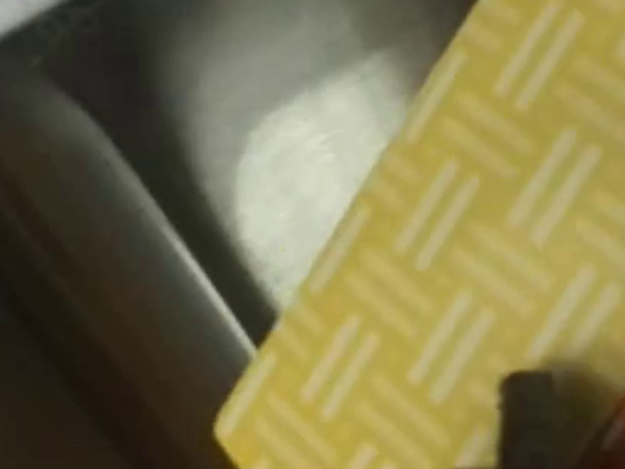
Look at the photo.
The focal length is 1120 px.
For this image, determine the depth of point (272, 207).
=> 34.4 cm
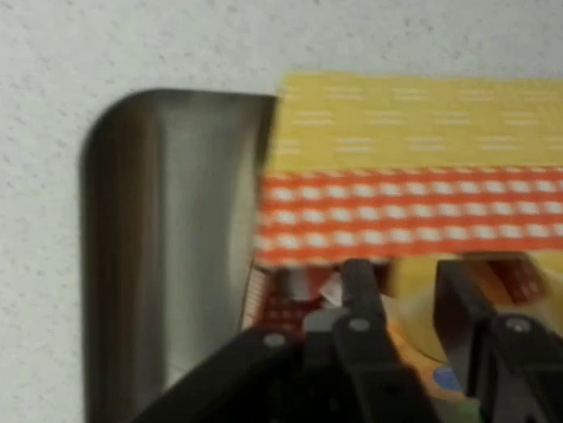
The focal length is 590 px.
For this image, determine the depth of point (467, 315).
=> 13.8 cm
